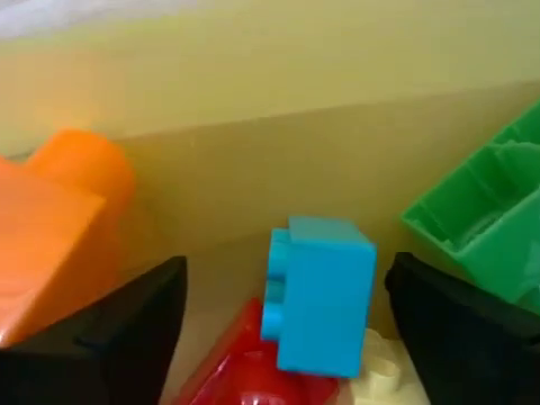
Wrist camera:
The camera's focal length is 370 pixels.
Question: In image coordinates, is the end effector's position right of the green block near (521, 214)?
Answer: no

Question: what side of the red block near (230, 377) is the gripper on, horizontally speaking, in this image?
Answer: right

Question: Can you tell me whether the light blue block near (324, 295) is within 1.7 cm of the gripper's fingertips in a straight line?
Answer: no

